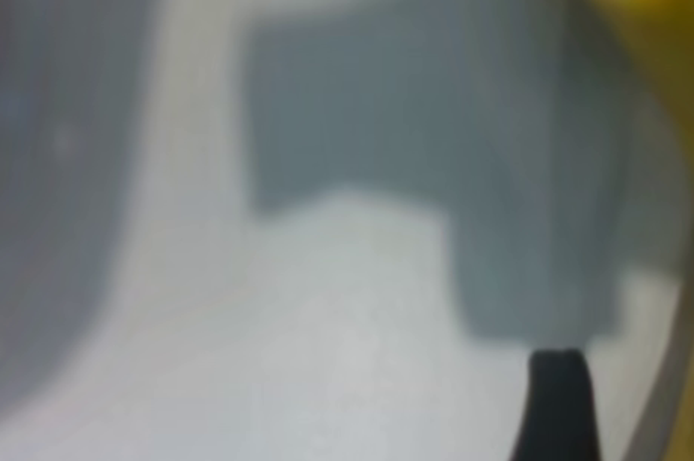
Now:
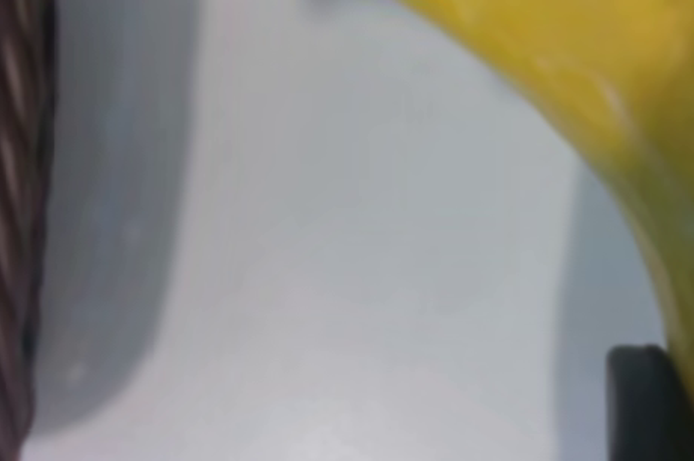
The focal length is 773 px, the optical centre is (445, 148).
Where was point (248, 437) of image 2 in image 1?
out of view
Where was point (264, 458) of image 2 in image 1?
out of view
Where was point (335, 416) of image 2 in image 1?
out of view
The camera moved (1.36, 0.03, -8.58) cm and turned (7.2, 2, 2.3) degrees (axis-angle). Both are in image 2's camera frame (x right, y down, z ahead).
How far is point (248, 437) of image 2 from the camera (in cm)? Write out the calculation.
In image 1: out of view, so can't triangulate
Depth: about 17.0 cm
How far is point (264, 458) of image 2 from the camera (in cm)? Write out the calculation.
In image 1: out of view, so can't triangulate
Depth: about 17.0 cm
